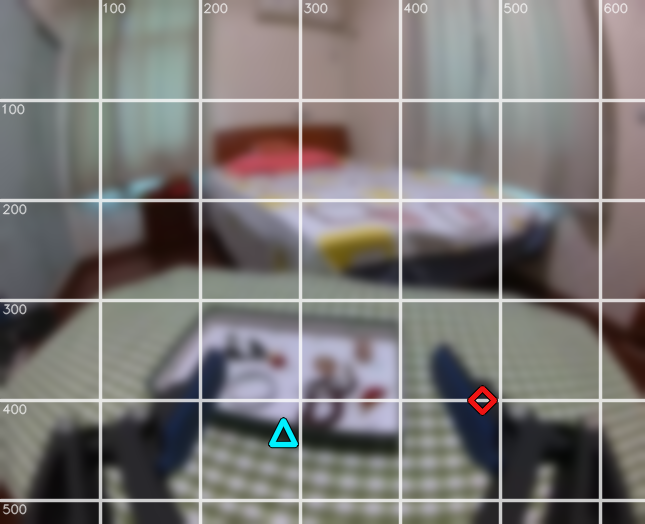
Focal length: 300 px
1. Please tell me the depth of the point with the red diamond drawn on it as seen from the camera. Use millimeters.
74
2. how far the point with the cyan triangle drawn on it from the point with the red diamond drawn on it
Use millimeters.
273
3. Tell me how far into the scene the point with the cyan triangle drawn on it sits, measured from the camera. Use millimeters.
285
